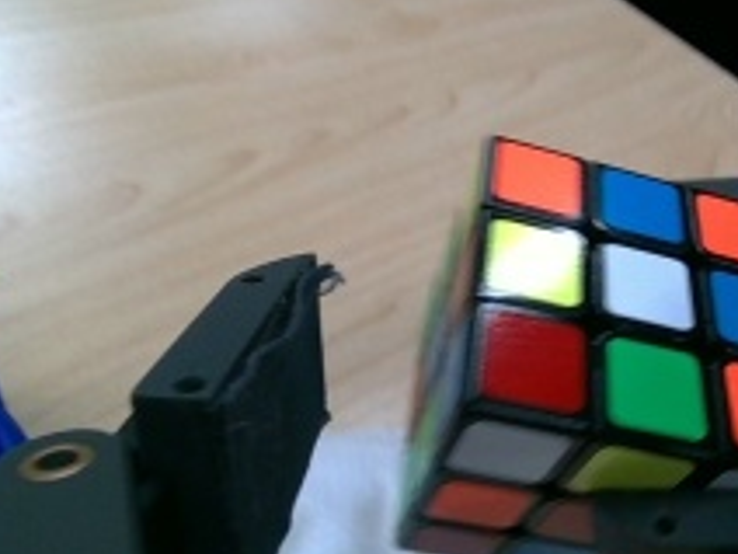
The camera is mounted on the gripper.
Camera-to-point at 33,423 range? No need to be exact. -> 220 millimeters
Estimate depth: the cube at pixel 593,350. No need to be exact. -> 104 millimeters
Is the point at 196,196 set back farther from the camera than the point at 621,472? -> yes
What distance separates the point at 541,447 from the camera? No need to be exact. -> 99 millimeters
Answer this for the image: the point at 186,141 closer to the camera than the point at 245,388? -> no
